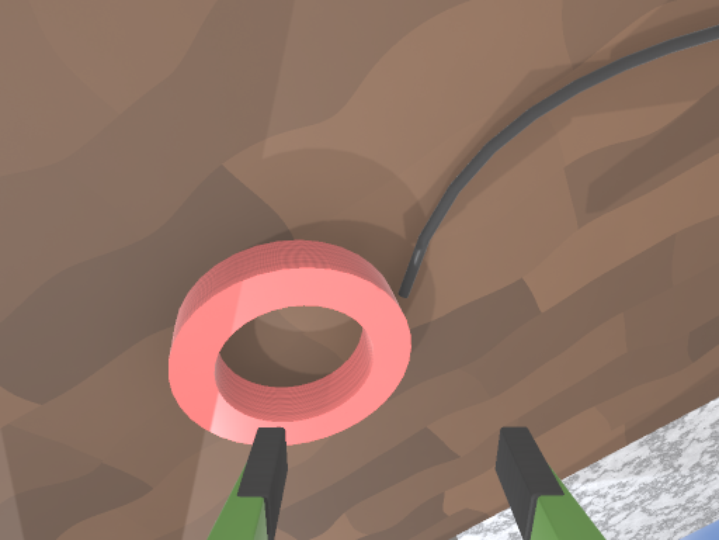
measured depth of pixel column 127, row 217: 0.174 m
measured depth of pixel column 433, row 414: 0.293 m
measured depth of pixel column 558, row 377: 0.303 m
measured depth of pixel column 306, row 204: 0.189 m
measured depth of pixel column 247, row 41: 0.151 m
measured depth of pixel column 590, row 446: 0.369 m
